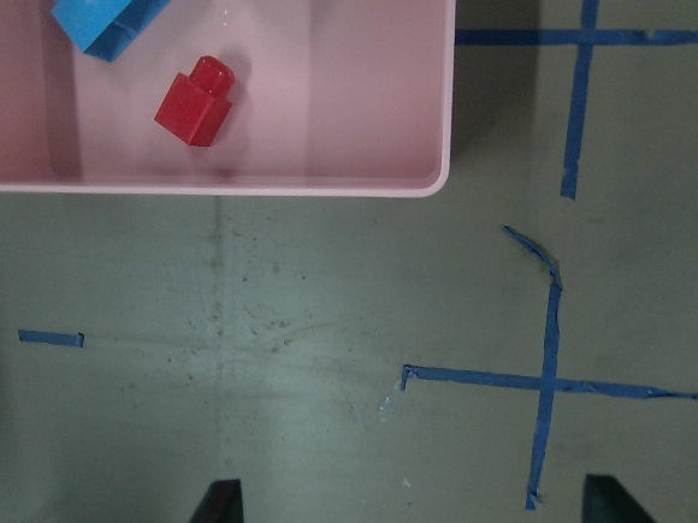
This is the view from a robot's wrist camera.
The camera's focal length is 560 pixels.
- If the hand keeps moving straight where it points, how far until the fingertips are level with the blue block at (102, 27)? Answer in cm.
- Projected onto the approach axis, the distance from the fingertips to the blue block at (102, 27) comes to 23.6 cm.
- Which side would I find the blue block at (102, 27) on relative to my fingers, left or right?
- With respect to the fingers, the blue block at (102, 27) is located on the left.
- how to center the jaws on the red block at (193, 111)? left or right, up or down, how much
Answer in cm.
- To point right at the red block at (193, 111), I need to shift 13.1 cm left and 15.3 cm up.
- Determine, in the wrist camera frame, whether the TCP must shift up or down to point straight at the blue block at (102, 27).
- For the fingers to point right at the blue block at (102, 27), the wrist-cam view says move up.
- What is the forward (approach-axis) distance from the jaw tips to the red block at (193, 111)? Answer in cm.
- In the gripper's forward direction, the gap from the tips to the red block at (193, 111) measures 23.7 cm.
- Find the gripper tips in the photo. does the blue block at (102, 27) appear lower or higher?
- The blue block at (102, 27) is higher in the photo.
